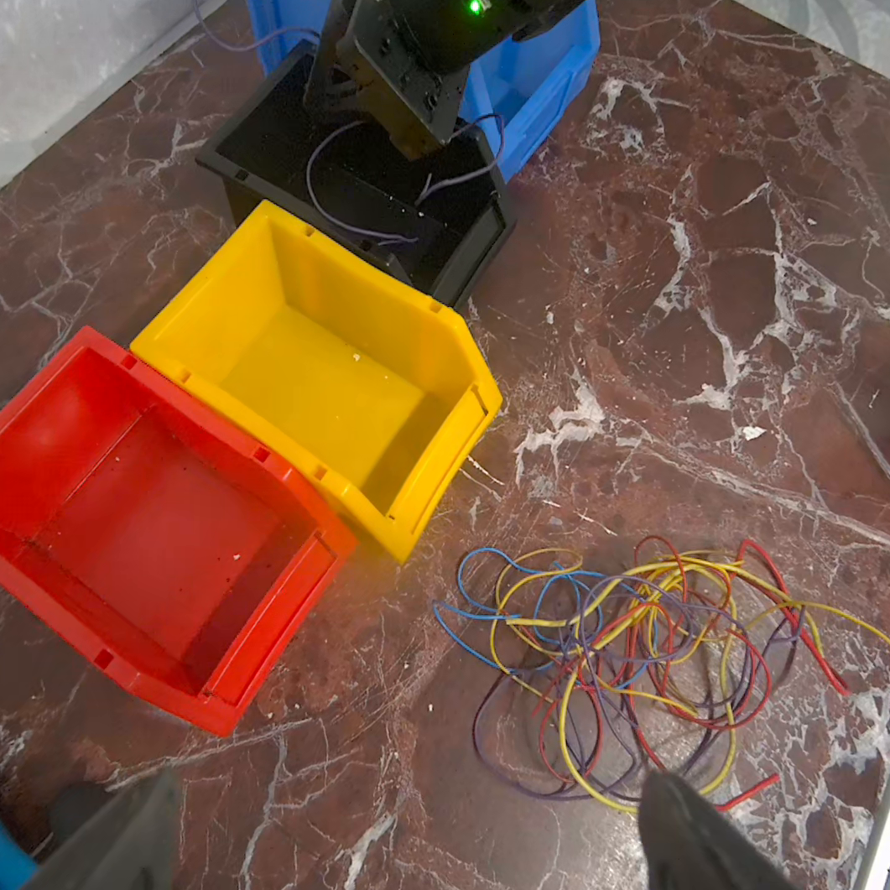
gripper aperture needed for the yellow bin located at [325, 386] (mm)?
118 millimeters
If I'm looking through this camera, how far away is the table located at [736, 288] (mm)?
435 millimeters
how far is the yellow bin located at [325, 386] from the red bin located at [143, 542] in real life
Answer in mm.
150 millimeters
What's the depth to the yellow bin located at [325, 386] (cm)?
38.8 centimeters
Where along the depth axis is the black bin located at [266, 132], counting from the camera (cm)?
38.4 centimeters
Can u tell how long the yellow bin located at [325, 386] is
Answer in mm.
184 millimeters
